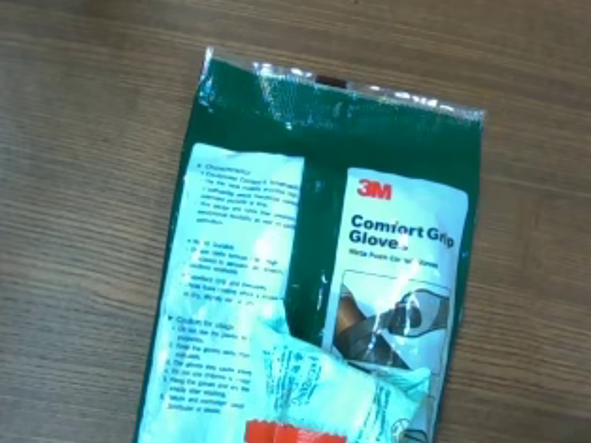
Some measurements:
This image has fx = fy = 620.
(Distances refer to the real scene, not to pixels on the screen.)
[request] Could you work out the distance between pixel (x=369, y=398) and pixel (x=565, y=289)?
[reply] Roughly 12.7 cm.
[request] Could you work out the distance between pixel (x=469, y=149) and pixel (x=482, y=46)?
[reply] Roughly 5.8 cm.
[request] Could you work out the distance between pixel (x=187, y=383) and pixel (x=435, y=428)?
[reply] Roughly 11.2 cm.
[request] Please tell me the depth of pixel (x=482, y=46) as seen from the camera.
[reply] Roughly 30.9 cm.
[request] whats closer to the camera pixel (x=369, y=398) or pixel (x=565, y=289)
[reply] Pixel (x=369, y=398).
